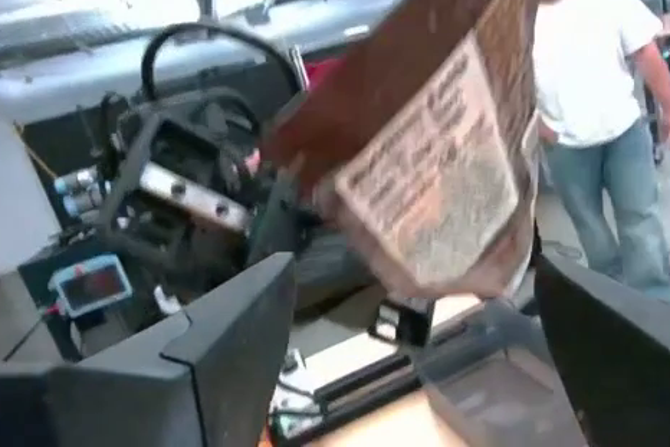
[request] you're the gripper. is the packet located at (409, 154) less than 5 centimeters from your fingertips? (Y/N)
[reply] Y
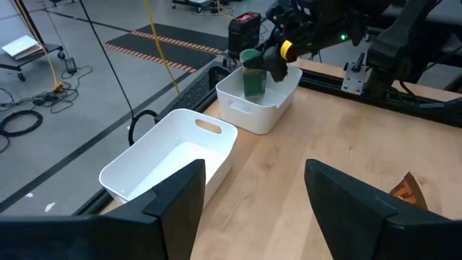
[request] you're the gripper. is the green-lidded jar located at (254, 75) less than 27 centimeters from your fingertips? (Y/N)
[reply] N
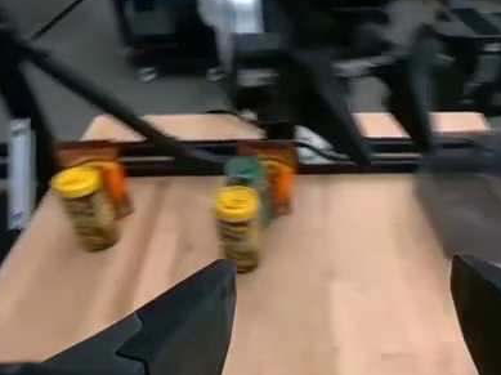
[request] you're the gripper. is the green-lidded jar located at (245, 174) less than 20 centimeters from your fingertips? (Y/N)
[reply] N
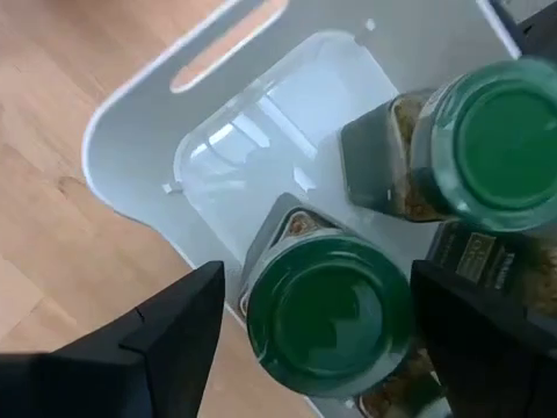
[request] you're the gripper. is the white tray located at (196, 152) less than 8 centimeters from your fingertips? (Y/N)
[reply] N
